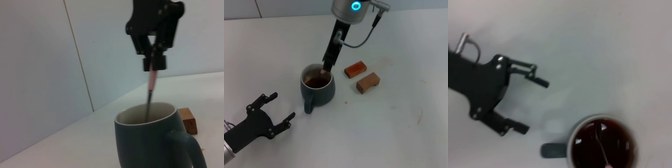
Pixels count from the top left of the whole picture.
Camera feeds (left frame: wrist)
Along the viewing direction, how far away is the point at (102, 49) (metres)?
0.692m
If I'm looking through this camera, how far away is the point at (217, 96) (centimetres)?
52.2cm
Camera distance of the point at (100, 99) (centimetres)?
67.8cm
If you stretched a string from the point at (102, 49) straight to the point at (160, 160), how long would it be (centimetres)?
53.0cm
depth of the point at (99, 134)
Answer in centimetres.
46.8cm
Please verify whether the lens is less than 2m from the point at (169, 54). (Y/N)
Y
